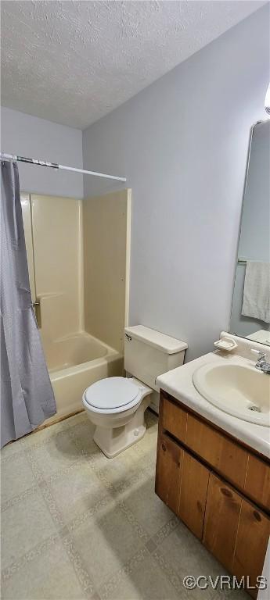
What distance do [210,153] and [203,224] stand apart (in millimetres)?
378

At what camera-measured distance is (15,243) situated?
5.24 ft

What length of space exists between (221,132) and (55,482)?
84.2 inches

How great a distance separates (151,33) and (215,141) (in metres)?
0.61

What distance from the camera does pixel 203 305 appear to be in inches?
61.1

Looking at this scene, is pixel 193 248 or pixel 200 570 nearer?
pixel 200 570

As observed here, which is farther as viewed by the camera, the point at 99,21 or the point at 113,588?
the point at 99,21

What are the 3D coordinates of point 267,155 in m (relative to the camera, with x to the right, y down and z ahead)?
(0.62, -0.68, 1.18)

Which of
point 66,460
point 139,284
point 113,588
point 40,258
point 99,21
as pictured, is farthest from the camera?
point 40,258

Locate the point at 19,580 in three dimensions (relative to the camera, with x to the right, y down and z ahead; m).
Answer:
(-0.47, 1.15, 1.03)

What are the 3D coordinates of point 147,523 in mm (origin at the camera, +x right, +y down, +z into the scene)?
(62, 1112, 1255)

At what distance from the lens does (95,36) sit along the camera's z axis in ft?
4.31

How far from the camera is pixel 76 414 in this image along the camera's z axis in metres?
2.04

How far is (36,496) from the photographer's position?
137 centimetres

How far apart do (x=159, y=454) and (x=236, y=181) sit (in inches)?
54.8

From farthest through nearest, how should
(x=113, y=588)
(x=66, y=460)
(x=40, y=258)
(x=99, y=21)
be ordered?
1. (x=40, y=258)
2. (x=66, y=460)
3. (x=99, y=21)
4. (x=113, y=588)

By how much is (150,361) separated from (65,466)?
0.83 meters

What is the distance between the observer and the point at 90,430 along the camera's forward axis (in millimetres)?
1859

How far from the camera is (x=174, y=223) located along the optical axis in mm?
1656

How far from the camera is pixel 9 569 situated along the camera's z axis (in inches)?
41.9

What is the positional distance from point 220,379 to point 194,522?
0.60 meters

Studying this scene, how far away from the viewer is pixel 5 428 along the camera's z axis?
167cm

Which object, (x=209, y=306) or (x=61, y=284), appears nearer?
(x=209, y=306)
